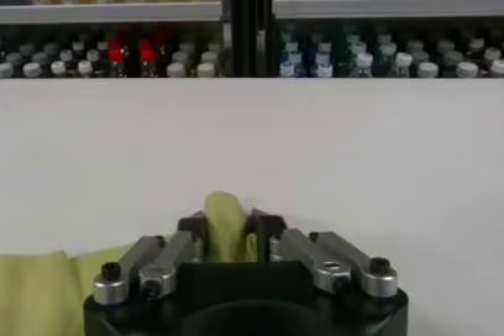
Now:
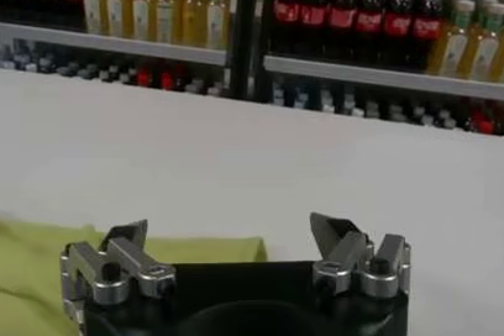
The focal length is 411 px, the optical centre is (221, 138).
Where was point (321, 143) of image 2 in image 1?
[458, 147]
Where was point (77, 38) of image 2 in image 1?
[19, 13]
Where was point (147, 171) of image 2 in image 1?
hidden
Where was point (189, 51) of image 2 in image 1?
[171, 7]
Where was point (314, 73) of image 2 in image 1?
[340, 14]
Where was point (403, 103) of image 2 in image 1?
[453, 35]
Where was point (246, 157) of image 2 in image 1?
[327, 209]
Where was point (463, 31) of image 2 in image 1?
out of view
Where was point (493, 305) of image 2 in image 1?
out of view
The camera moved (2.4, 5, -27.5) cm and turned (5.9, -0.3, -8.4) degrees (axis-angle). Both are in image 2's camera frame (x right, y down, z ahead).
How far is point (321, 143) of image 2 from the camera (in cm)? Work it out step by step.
Same point in image 1: (458, 147)
Lens distortion: small
With the camera's turn undone = (458, 147) rotated by (-5.9, 0.3, 8.4) degrees = (457, 225)
Parallax in x = 457 - 321 = 136 px
Pixels from centre = 457 - 221 = 236 px
Depth = (focal length * move right - pixels from centre * move ahead) / parallax = (411 * 2.4 - 236 * (-27.5)) / 136 = (986.4 - (-6490)) / 136 = 7476.4 / 136 = 55.0 cm
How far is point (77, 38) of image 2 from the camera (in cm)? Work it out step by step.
Same point in image 1: (19, 13)
Lens distortion: small
With the camera's turn undone = (19, 13) rotated by (-5.9, 0.3, 8.4) degrees = (44, 31)
Parallax in x = 44 - 77 = -33 px
Pixels from centre = 44 - 221 = -177 px
Depth = (focal length * move right - pixels from centre * move ahead) / parallax = (411 * 2.4 - (-177) * (-27.5)) / (-33) = (986.4 - 4867.5) / (-33) = -3881.1 / (-33) = 117.6 cm
